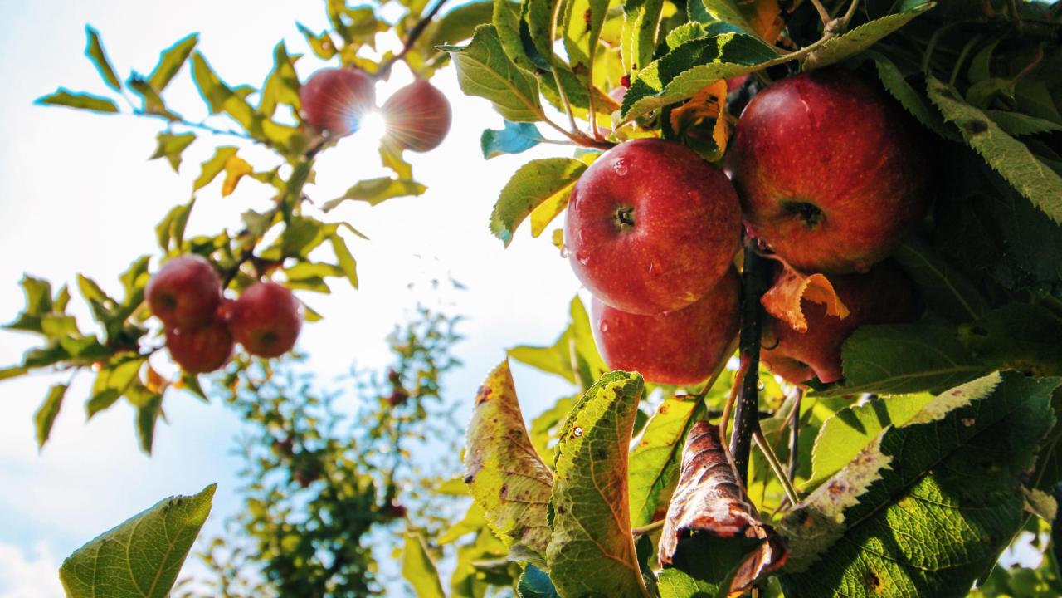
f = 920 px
The straight-line distance between the apple cluster seen at column 781, row 200 and the green leaf seen at column 595, row 495 is 15.7 cm.
Of the green leaf seen at column 595, row 495 and the curled dry leaf seen at column 508, row 468, the camera is closer to the green leaf.
Relative to the camera, the apple cluster seen at column 781, row 200 sits at a depth of 37.3 cm.
